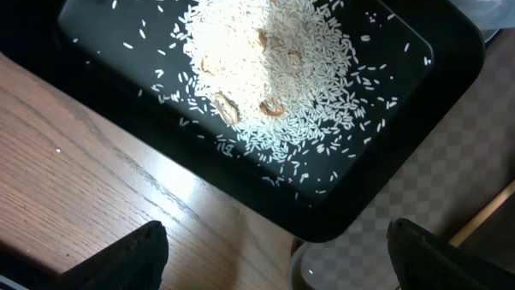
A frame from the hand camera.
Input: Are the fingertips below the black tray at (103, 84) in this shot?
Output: yes
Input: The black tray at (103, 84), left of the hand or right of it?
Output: left
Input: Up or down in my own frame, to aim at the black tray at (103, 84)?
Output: up
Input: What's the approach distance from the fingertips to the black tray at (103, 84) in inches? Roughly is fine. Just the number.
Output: 5
